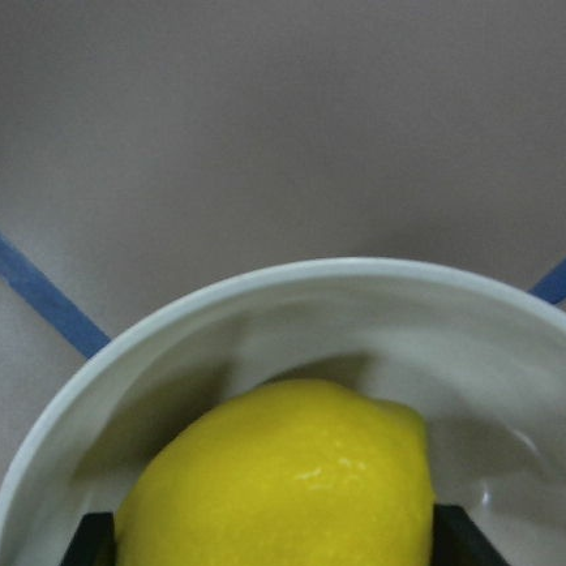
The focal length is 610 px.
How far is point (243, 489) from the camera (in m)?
0.134
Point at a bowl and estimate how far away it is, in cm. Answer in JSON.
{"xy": [527, 398], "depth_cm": 18.1}
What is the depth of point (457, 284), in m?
0.159
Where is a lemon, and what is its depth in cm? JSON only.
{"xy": [283, 514], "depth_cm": 13.3}
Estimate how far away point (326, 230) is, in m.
0.182
